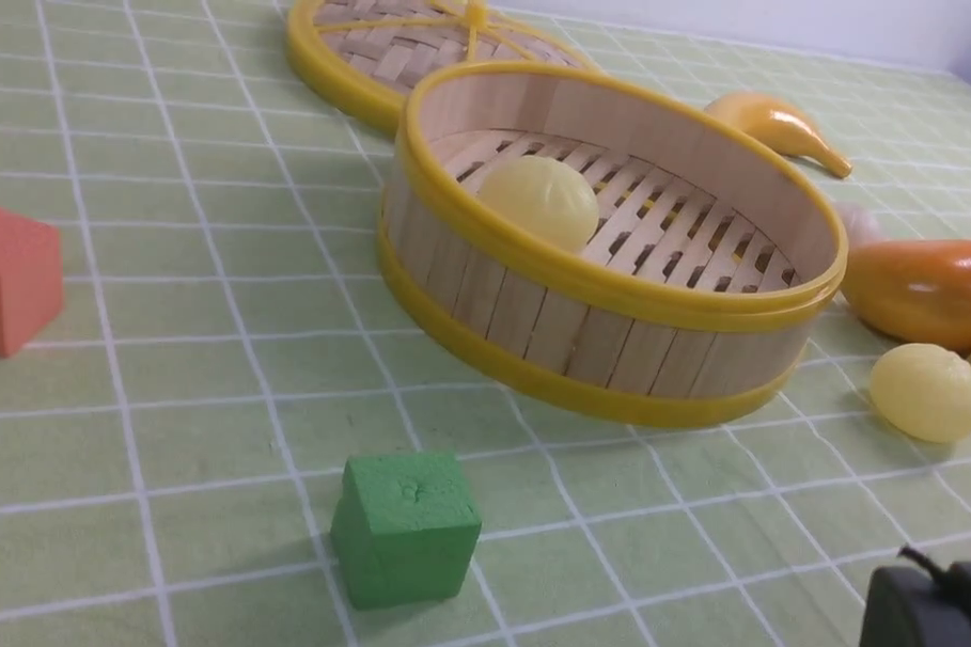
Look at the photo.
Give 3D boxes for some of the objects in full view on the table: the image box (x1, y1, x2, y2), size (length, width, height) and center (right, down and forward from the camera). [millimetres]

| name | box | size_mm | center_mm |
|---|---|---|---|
| green block | [330, 453, 482, 611] | [36, 33, 32] | [-26, 65, 294] |

